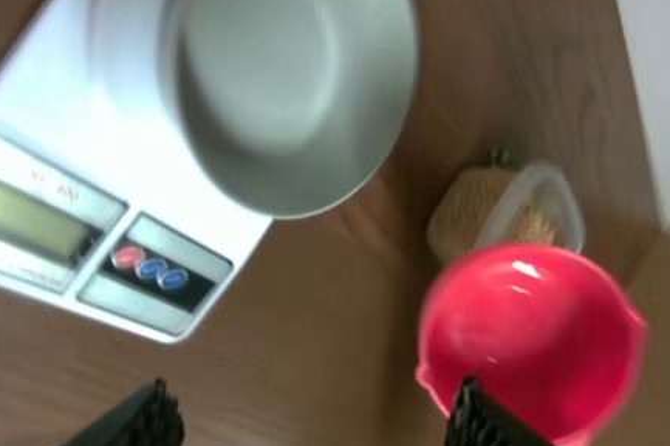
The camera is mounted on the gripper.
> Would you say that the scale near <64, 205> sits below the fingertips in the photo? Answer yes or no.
No.
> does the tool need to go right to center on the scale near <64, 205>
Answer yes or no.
no
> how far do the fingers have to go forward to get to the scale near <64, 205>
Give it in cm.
Around 13.6 centimeters to go.
